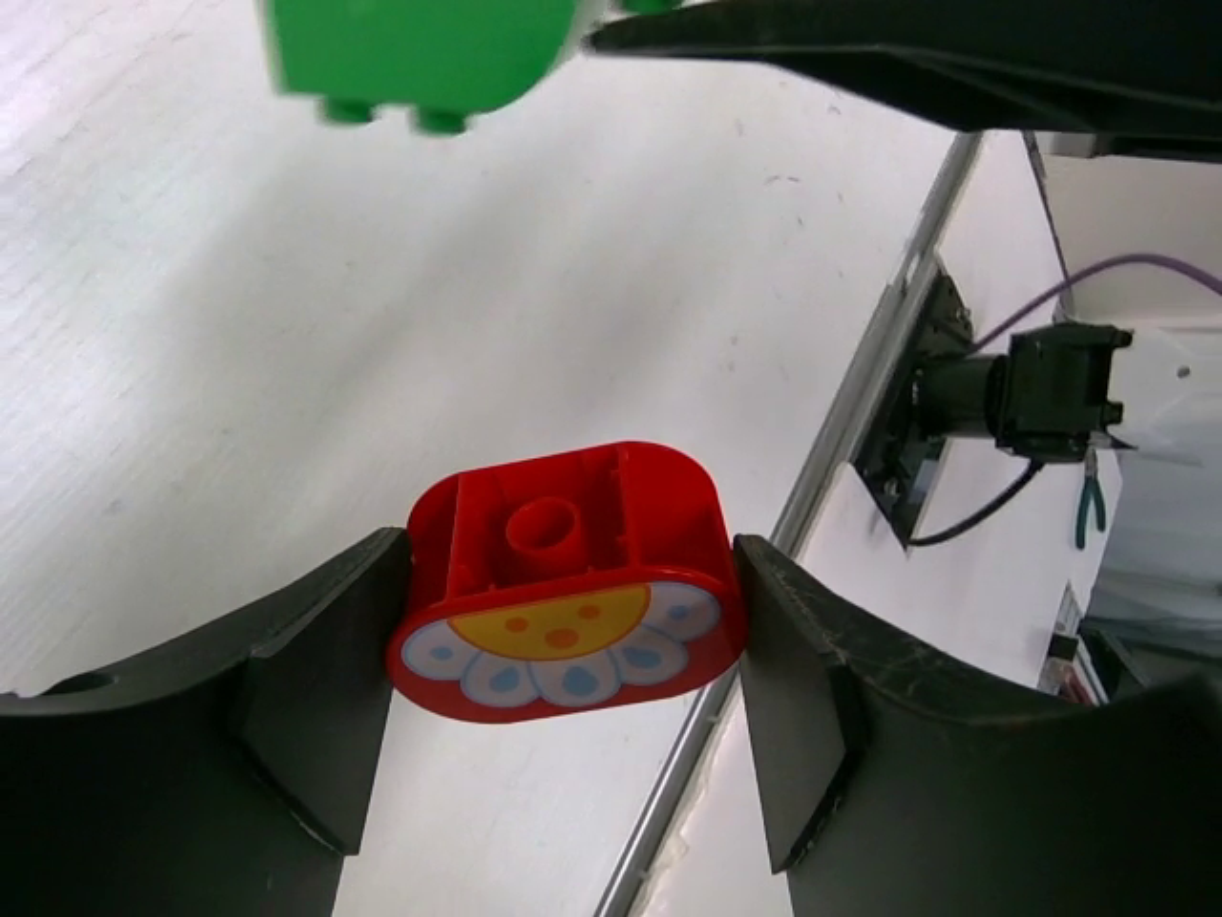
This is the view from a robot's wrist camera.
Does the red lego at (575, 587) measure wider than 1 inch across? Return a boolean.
True

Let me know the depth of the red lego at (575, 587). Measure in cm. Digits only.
12.2

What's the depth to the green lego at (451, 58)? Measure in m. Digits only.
0.109

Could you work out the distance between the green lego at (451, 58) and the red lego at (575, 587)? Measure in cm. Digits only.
8.2

